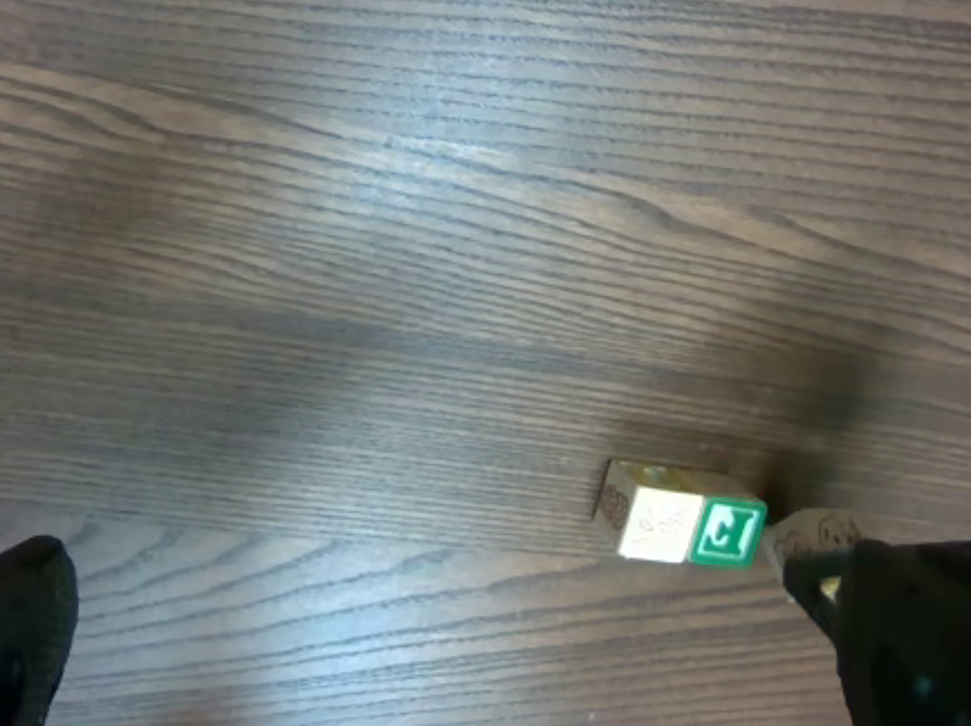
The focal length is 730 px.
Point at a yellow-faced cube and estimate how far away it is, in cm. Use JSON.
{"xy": [678, 514], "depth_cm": 29.1}
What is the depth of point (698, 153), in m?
0.291
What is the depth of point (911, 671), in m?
0.075
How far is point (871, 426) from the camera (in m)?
0.338
